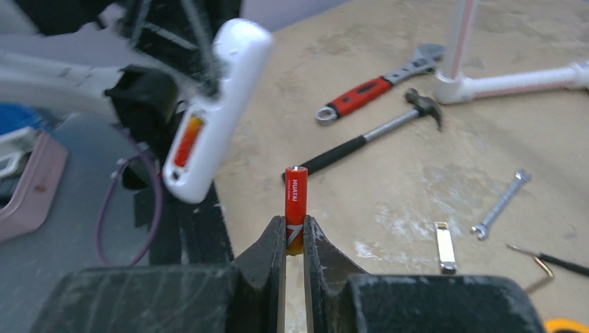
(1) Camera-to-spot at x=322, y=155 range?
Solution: 0.413 m
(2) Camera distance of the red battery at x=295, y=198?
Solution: 0.138 m
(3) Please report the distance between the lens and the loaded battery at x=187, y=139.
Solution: 0.228 m
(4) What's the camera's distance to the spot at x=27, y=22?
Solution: 0.292 m
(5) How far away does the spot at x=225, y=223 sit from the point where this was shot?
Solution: 0.401 m
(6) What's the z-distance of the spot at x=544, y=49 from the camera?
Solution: 0.468 m
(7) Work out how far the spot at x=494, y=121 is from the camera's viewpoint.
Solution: 0.405 m
